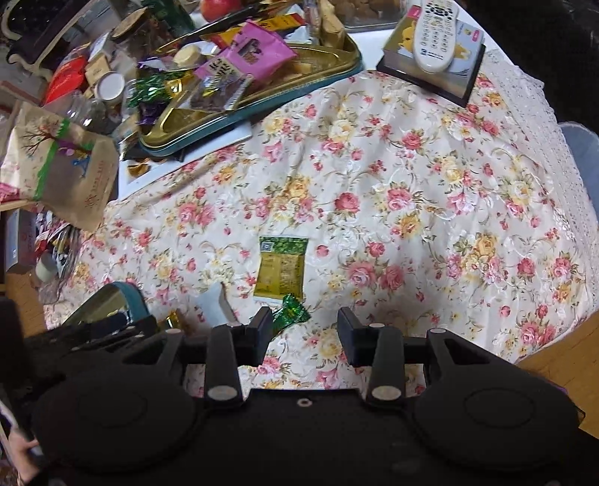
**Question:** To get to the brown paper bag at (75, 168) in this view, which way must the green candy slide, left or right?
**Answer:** Left.

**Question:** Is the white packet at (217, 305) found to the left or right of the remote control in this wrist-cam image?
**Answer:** Left.

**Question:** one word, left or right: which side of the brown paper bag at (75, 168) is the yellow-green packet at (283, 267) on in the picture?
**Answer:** Right.

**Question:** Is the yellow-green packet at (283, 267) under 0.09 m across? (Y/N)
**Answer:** Y.

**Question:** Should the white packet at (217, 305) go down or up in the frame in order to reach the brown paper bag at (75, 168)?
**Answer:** Up.

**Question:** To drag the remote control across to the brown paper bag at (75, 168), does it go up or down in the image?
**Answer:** Down.

